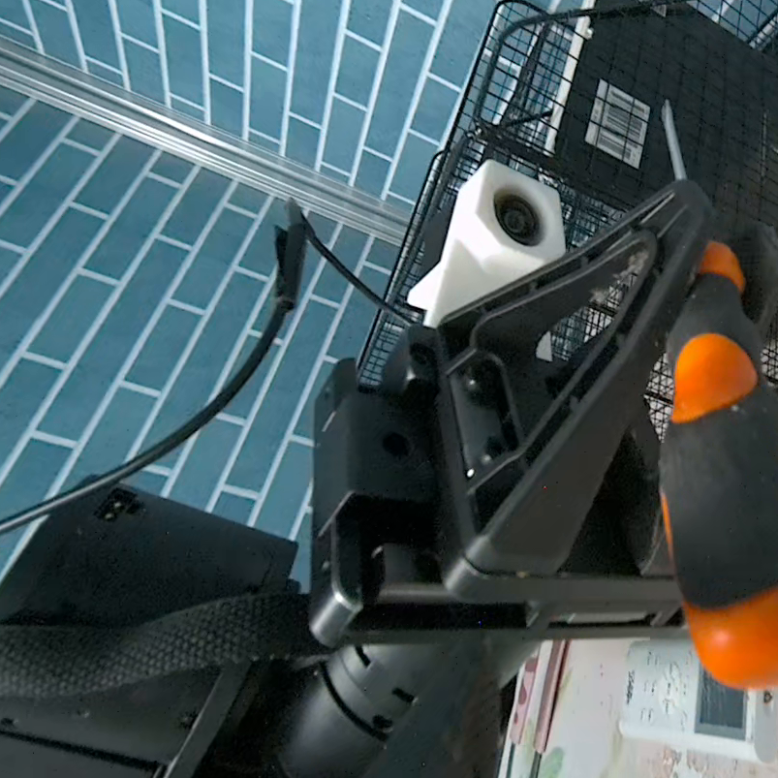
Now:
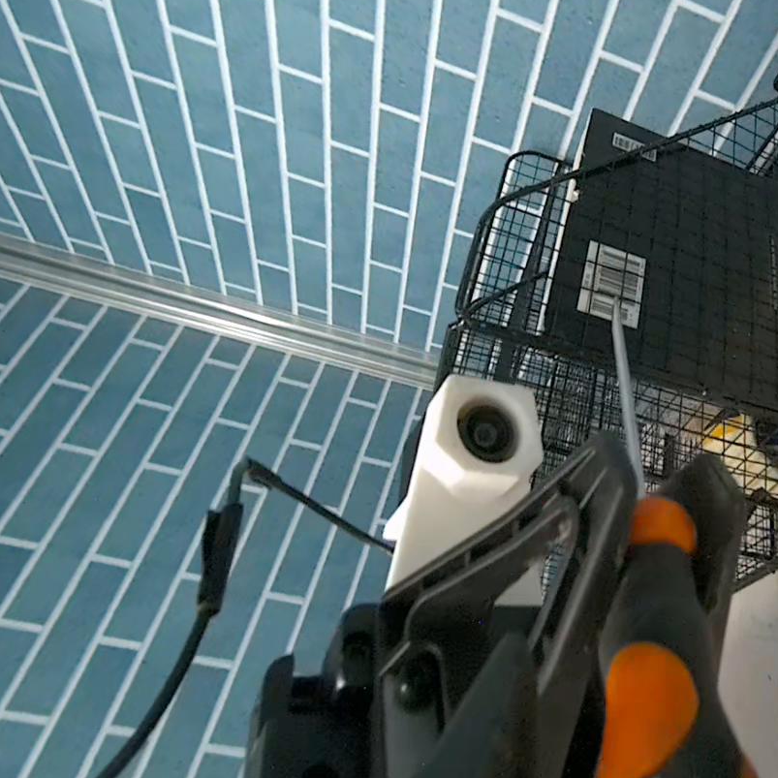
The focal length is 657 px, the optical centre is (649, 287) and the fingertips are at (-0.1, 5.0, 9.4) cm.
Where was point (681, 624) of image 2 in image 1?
[739, 328]
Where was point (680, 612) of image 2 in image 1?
[738, 321]
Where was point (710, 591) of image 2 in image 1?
[755, 317]
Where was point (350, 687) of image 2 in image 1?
[418, 380]
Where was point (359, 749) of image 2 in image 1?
[423, 429]
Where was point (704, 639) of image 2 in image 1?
[754, 343]
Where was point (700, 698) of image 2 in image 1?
[759, 370]
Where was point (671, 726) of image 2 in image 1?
[741, 381]
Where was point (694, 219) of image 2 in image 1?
[695, 79]
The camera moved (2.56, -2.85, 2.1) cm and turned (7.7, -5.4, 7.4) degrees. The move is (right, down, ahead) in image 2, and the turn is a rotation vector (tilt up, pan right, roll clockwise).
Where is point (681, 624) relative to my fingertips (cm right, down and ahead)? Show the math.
Same point in image 1: (739, 328)
Lens distortion: small, but non-square pixels can throw off triangulation
Depth by eye ≈ 10.6 cm
Right of the camera ≈ 0.5 cm
Down from the camera ≈ 5.1 cm
From the fingertips = (right, down, depth) - fingertips = (0.5, 5.1, 10.6) - (-0.1, 5.0, 9.4) = (0.6, 0.1, 1.2) cm
Would closing now pinch that exact spot? maybe
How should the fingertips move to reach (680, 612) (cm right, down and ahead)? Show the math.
Same point in image 1: (738, 321)
Lens distortion: small, but non-square pixels can throw off triangulation
Depth by eye ≈ 10.7 cm
Right of the camera ≈ 0.5 cm
Down from the camera ≈ 4.9 cm
From the fingertips = (right, down, depth) - fingertips = (0.5, 4.9, 10.7) - (-0.1, 5.0, 9.4) = (0.6, -0.1, 1.3) cm
Would closing now pinch that exact spot? maybe
